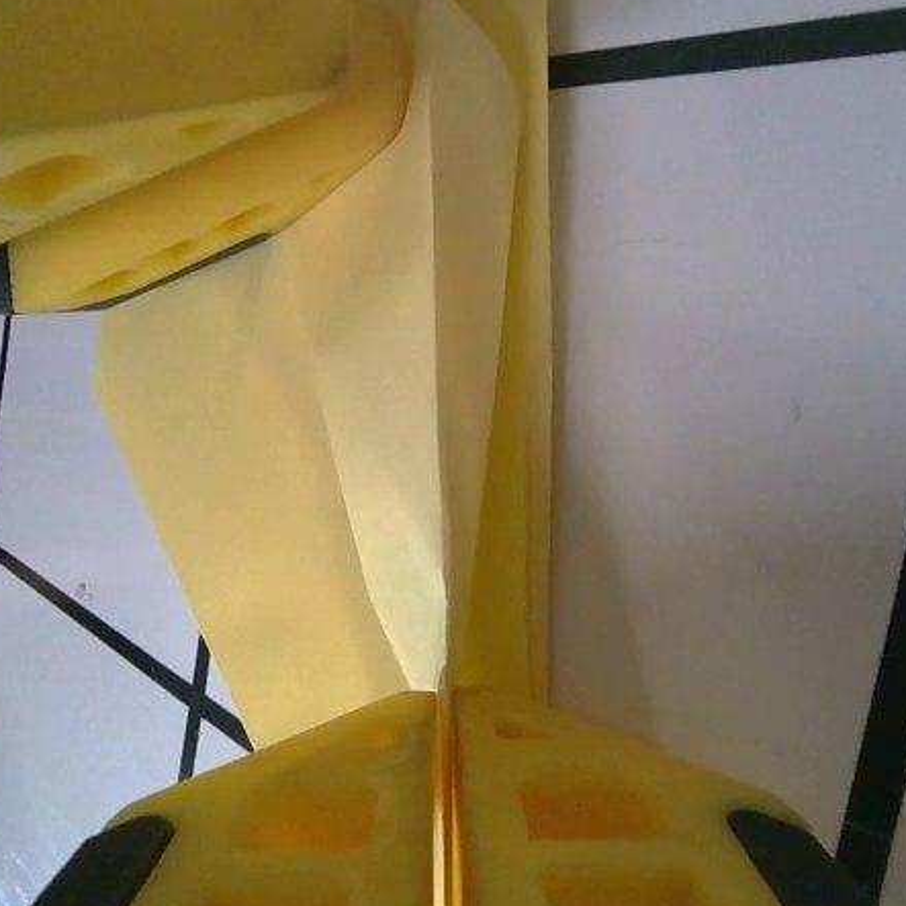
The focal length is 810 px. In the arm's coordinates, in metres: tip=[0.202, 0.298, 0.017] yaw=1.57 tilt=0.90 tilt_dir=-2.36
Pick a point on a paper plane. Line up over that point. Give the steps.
Paper plane: at (367, 405)
Going straight down, the gripper lands at: (484, 720)
Error right in the image: about -0.013 m
Error up in the image: about 0.039 m
Image right, in the arm's axes = (cos(yaw), sin(yaw)) = (cos(1.57), sin(1.57)) = (0.001, 1.000)
Image up, in the arm's axes = (-sin(yaw), cos(yaw)) = (-1.000, 0.001)
Move = error right * image right + error up * image up = -0.013 * (0.001, 1.000) + 0.039 * (-1.000, 0.001) = (-0.039, -0.013) m
Goal = tip + move = (0.202, 0.298) + (-0.039, -0.013) = (0.163, 0.285) m
Distance to move = sqrt((-0.039)^2 + (-0.013)^2) = 0.041 m
Lined up before moving (within 0.02 m)? 0.041 >= 0.02, so no
